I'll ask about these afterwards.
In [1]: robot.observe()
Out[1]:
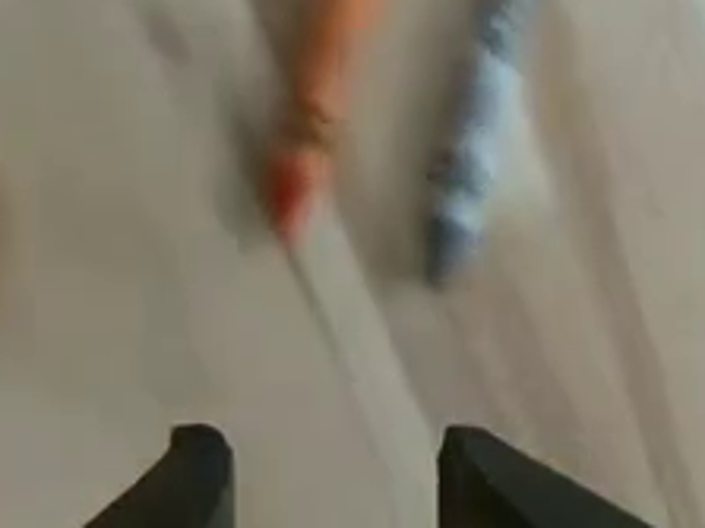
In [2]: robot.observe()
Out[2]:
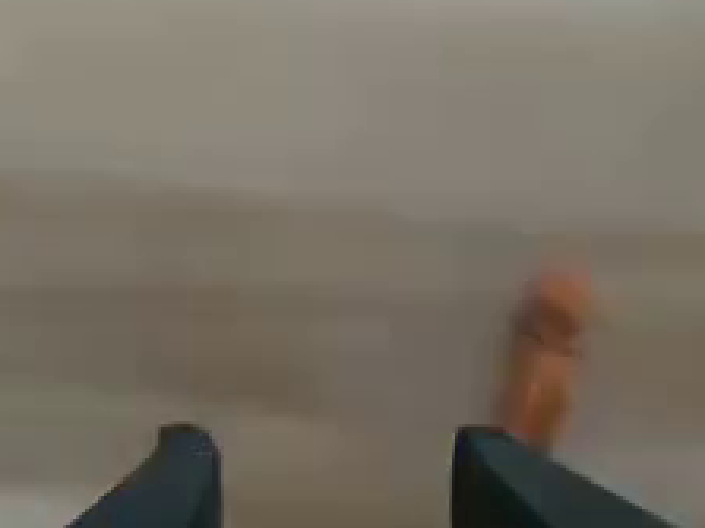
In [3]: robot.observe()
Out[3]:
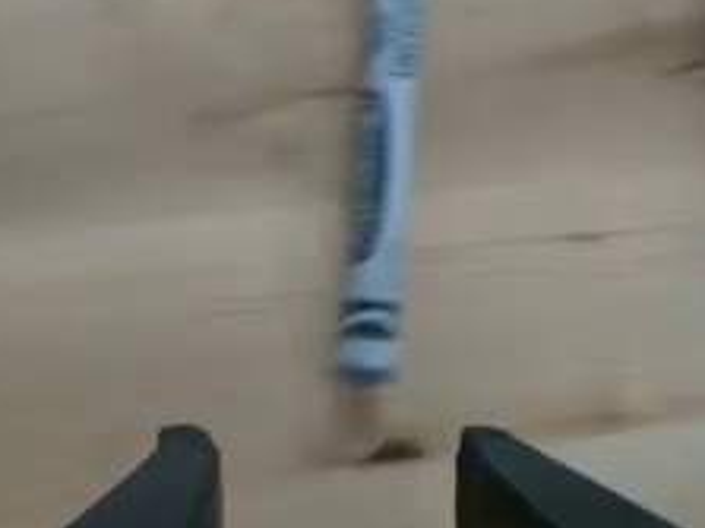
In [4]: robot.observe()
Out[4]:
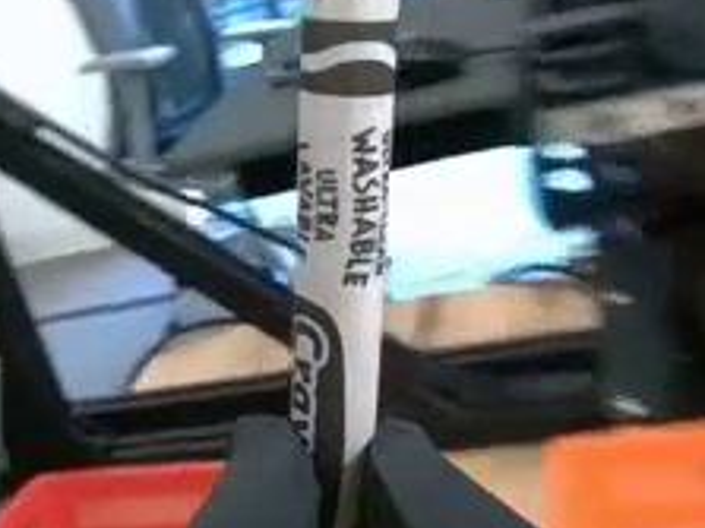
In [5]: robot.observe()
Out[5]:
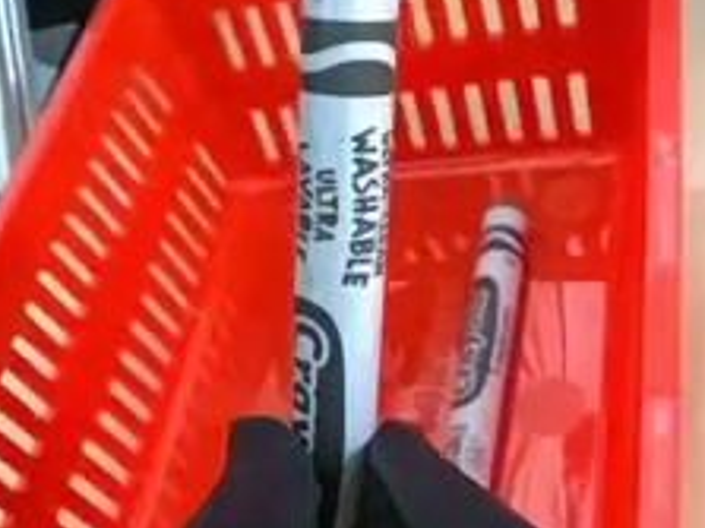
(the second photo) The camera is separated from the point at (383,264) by 179 mm.
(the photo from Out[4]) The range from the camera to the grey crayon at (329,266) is 96 mm.
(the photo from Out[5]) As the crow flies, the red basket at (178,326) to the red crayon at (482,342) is 64 mm.
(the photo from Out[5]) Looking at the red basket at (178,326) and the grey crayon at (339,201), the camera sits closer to the grey crayon.
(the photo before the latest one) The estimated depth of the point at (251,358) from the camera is 657 mm.
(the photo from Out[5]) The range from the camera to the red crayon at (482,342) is 192 mm.
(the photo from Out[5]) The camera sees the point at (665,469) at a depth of 120 mm.
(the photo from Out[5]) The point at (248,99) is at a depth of 234 mm.
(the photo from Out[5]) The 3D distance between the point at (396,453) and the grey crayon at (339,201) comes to 24 mm.
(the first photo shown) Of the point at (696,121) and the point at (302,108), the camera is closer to the point at (302,108).
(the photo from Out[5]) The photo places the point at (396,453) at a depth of 95 mm.
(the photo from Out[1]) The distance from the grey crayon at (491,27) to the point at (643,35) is 34 mm.
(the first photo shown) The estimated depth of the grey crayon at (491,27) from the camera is 198 mm.
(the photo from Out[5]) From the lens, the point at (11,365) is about 171 mm away.
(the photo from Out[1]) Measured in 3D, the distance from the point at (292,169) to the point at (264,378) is 40 mm.
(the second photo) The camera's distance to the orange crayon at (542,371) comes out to 182 mm.
